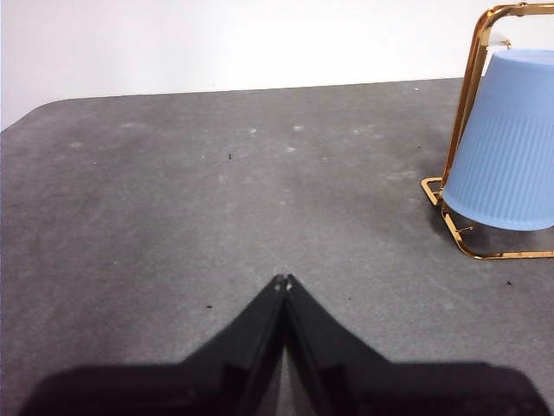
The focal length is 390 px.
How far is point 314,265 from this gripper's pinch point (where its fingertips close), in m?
0.18

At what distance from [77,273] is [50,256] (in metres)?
0.04

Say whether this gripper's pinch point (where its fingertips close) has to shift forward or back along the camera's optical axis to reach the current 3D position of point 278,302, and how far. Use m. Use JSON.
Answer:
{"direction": "back", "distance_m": 0.023}

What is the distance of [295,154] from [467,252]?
235 mm

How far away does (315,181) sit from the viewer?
0.42m

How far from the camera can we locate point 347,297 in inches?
11.13

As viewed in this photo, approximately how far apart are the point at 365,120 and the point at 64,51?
0.51 meters

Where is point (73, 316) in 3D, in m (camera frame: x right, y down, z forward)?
(-0.147, 0.076, 0.277)

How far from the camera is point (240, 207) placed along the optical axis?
386mm

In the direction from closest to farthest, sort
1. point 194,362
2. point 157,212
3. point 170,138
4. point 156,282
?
1. point 194,362
2. point 156,282
3. point 157,212
4. point 170,138

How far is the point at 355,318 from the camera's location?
0.875 ft

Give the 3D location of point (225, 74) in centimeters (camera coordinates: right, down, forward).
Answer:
(-10.4, -23.9, 70.4)

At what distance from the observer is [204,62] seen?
69.0cm

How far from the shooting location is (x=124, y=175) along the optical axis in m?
0.45

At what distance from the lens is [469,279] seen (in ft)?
0.96

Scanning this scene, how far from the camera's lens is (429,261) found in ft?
1.02

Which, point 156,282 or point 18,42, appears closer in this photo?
point 156,282

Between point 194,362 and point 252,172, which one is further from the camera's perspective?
point 252,172

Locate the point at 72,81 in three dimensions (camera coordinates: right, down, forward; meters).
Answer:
(-0.369, -0.223, 0.691)

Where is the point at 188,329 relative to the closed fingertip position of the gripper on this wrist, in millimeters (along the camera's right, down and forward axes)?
(-64, 54, 131)

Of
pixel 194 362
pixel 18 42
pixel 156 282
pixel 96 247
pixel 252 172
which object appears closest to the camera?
pixel 194 362

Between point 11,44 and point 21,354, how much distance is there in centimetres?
61.0

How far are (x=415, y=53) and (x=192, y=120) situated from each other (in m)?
0.41

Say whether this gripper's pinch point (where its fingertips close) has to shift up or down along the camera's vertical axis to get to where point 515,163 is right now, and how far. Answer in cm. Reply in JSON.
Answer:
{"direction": "up", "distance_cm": 5.6}

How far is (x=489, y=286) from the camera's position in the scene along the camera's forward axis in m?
0.29

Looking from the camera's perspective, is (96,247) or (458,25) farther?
(458,25)

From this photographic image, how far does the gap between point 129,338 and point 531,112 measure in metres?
0.29
